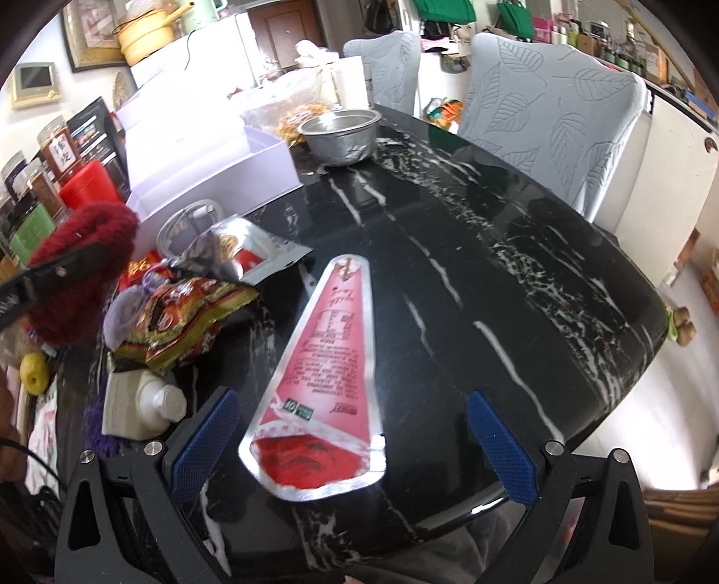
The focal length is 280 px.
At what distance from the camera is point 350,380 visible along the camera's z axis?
13.6 cm

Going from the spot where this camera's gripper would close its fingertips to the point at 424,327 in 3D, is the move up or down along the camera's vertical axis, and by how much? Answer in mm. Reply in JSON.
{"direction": "up", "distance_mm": 25}

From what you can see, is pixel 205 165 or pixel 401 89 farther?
pixel 401 89

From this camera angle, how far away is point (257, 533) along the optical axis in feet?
0.32

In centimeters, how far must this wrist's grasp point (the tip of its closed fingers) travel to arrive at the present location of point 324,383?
1.7

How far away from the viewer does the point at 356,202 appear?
246 millimetres

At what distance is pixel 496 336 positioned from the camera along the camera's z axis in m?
0.14

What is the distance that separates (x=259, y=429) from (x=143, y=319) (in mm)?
102

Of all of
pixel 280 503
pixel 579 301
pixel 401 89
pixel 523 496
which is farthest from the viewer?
pixel 401 89

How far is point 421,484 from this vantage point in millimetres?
106

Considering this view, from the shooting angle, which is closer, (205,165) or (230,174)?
(230,174)

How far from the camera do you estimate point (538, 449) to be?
0.06 m

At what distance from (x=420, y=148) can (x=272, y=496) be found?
381mm

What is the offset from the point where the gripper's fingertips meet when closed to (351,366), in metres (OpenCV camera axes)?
(-0.002, -0.006, 0.012)

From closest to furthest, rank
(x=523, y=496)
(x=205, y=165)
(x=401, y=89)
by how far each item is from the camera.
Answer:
(x=523, y=496) → (x=205, y=165) → (x=401, y=89)

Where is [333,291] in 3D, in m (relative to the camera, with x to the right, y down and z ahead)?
(-0.013, -0.010, 0.174)

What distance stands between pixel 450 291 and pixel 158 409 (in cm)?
19.3

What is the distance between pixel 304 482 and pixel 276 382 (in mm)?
55

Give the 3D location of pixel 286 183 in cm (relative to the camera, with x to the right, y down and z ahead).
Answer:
(-7.3, -13.5, 27.5)

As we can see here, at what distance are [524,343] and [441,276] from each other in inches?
2.76

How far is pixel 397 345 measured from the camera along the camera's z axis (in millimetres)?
153

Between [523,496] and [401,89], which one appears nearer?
[523,496]

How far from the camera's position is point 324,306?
16.8 centimetres

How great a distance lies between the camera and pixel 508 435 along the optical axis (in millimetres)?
72

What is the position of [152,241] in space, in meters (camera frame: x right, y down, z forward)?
(-0.207, -0.068, 0.225)

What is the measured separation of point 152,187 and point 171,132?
0.12 m

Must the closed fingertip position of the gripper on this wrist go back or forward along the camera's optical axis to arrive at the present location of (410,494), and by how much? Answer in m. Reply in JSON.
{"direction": "back", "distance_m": 0.025}
